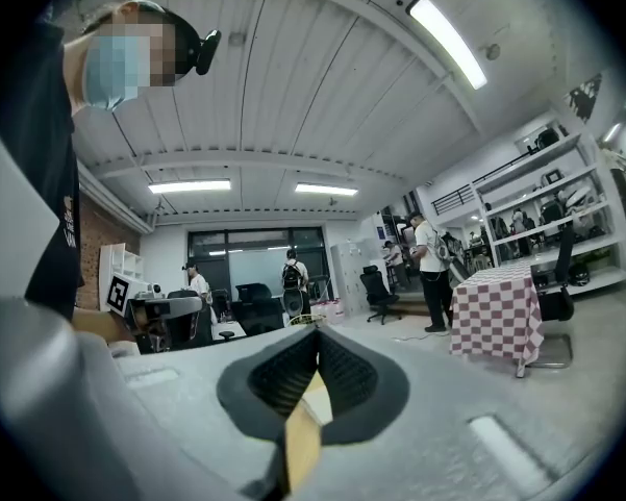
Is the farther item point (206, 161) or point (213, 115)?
point (206, 161)

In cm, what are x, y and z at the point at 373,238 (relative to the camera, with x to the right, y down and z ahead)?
(199.5, -41.1, 500.2)

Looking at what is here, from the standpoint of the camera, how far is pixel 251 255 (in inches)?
155.27

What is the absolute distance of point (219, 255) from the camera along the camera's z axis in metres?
3.64

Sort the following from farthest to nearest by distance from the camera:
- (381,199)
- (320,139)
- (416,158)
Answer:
(381,199), (416,158), (320,139)

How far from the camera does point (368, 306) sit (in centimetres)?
384.1

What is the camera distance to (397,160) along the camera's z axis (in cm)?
257.3

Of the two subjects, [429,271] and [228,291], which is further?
[228,291]

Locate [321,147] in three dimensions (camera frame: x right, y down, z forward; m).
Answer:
(0.122, -1.546, 2.111)

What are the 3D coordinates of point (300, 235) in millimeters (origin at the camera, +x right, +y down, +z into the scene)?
(-361, -422, 4524)

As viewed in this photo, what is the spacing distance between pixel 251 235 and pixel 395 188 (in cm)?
387.3

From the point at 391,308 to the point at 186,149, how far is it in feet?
14.97

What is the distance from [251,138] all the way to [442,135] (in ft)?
10.07

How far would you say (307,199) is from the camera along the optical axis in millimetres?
3643

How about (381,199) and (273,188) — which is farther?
(381,199)

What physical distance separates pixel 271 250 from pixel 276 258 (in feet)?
0.87

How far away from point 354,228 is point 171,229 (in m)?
5.07

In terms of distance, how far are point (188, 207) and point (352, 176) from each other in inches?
139.33

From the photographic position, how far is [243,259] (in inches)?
151.43

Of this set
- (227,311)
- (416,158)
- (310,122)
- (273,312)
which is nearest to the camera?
(273,312)

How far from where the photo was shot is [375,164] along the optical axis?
2.63 meters

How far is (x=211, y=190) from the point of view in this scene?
8.534 feet

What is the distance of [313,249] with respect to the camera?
4556 mm
